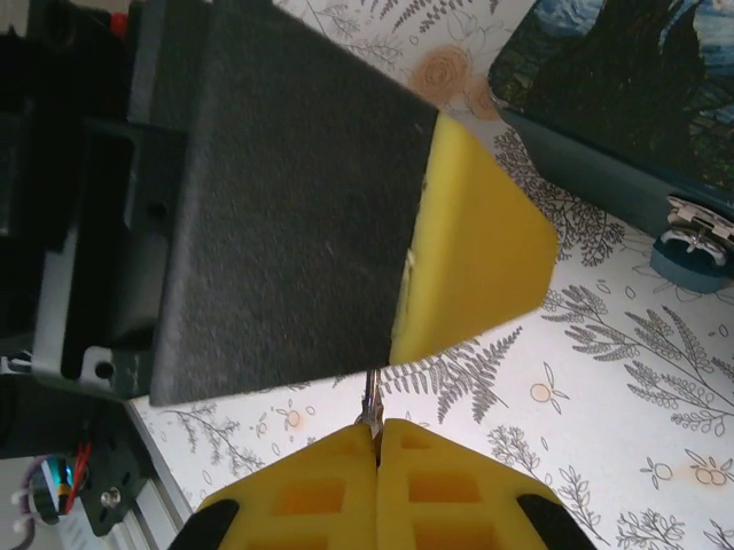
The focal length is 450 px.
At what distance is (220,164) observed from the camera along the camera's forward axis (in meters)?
0.06

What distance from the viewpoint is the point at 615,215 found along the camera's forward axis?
196 mm

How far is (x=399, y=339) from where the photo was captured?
63 mm

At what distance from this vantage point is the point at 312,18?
1.119 ft

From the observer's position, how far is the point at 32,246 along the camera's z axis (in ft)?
0.21

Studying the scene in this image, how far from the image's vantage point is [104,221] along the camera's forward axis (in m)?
0.07

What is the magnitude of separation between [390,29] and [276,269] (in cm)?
28.9

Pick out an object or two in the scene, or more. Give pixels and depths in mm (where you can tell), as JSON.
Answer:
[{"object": "painted-print box", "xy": [619, 80], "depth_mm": 139}, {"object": "key", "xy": [371, 405]}, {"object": "padlock", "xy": [688, 250], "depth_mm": 156}]

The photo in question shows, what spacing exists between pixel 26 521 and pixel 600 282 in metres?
0.49

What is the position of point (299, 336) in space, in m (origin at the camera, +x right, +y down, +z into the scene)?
(-0.010, 0.008, 0.061)

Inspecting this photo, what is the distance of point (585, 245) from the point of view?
0.670 ft

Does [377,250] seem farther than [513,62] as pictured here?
No

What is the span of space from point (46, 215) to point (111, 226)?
10mm

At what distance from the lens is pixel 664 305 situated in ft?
0.60

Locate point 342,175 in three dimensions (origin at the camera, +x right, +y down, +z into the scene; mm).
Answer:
(-4, -13, 58)

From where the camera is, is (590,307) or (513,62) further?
(590,307)

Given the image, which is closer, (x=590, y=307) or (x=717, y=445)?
(x=717, y=445)

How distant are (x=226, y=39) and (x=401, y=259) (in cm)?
3.5
